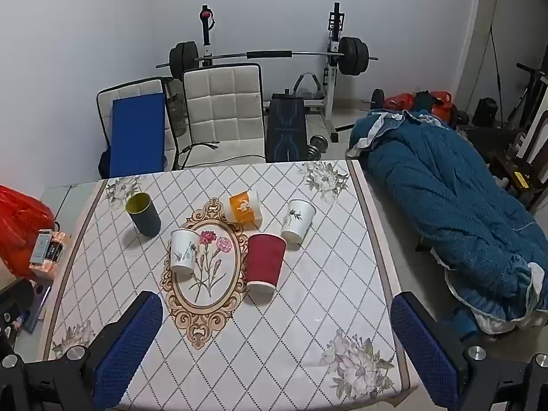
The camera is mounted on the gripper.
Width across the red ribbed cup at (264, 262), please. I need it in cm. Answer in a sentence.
The breadth of the red ribbed cup at (264, 262) is about 7 cm.

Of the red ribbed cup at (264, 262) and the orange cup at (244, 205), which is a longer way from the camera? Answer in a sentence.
Of the red ribbed cup at (264, 262) and the orange cup at (244, 205), the one farther from the camera is the orange cup.

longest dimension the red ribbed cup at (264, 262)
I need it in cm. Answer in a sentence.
The true length of the red ribbed cup at (264, 262), not its pixel size, is 12 cm.

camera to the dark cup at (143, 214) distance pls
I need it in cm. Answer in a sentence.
The dark cup at (143, 214) sits 62 cm from the camera.

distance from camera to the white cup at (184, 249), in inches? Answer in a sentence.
Along the camera's viewing axis, the white cup at (184, 249) is 23 in out.

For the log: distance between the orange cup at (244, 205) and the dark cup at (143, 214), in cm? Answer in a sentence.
The actual distance between the orange cup at (244, 205) and the dark cup at (143, 214) is close to 25 cm.

